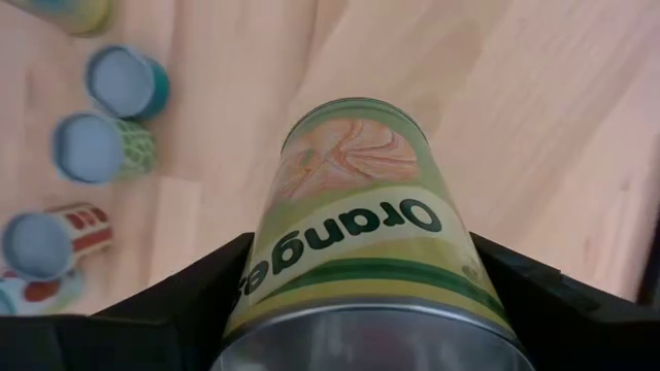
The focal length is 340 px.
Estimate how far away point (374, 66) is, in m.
0.193
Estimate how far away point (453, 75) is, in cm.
19.7
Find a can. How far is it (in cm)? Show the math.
Pixel: (52, 237)
Opposite edges: (50, 208), (64, 274)
Size in the image = sqrt((64 - 50)^2 + (274 - 208)^2) = 67 px
Actual size ≈ 6.1 cm
Depth = focal length * actual size / size in the image = 340 * 6.1 / 67 = 31.0 cm
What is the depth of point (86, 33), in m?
0.317
